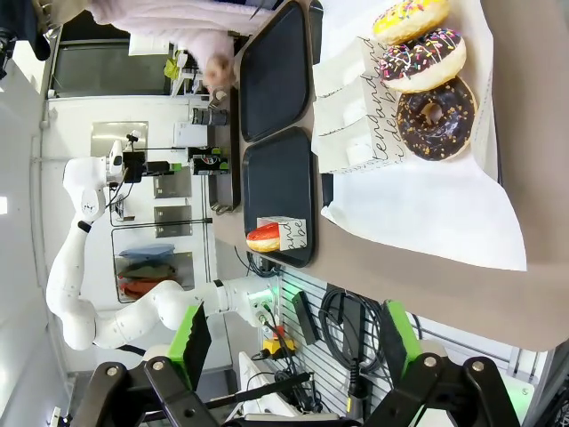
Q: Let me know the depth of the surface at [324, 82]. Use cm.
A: ~40.1 cm
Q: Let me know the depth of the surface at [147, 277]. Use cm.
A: ~360.0 cm
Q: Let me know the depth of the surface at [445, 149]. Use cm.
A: ~25.7 cm
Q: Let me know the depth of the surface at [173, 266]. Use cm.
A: ~369.9 cm
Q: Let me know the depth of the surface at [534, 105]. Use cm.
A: ~20.4 cm
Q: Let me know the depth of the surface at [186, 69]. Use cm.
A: ~269.6 cm
